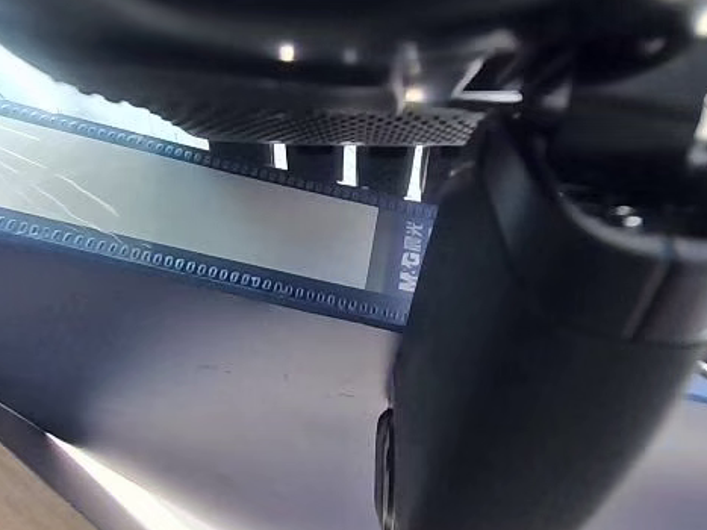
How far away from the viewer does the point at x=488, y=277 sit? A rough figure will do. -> 5 cm
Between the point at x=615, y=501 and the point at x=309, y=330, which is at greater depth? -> the point at x=615, y=501
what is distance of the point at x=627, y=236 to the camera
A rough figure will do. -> 4 cm
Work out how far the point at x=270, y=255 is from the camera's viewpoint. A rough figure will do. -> 9 cm
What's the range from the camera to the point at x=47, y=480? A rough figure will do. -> 13 cm
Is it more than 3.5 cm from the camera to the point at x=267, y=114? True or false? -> true
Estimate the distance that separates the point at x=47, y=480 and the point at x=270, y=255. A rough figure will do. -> 10 cm
